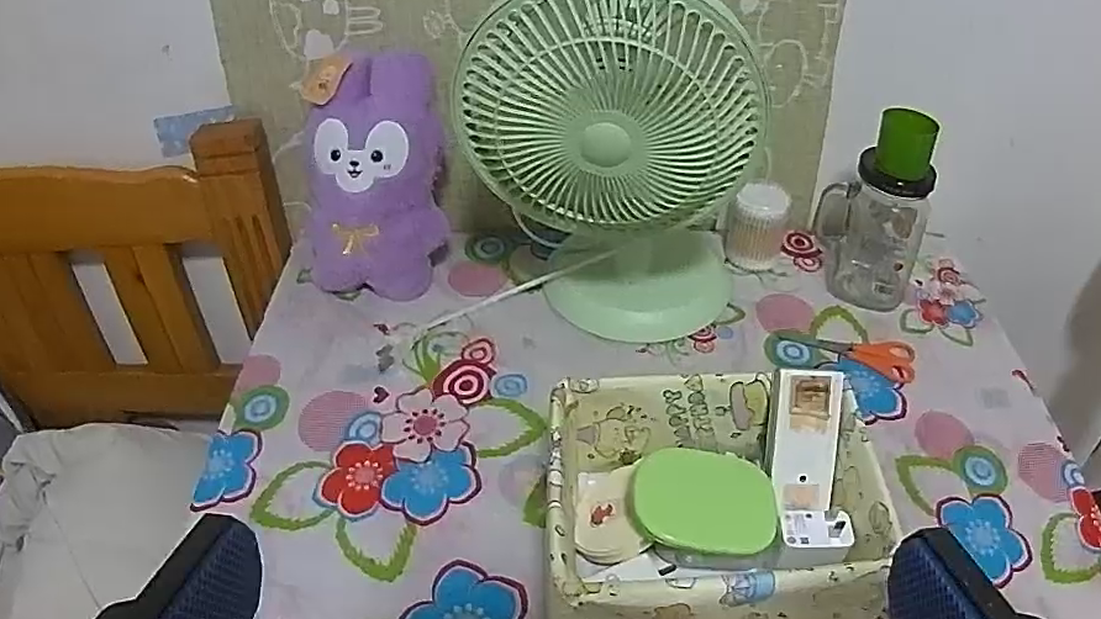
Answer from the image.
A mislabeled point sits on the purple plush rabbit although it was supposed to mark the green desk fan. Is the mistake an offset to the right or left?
Left

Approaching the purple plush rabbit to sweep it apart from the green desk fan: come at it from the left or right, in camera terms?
Right

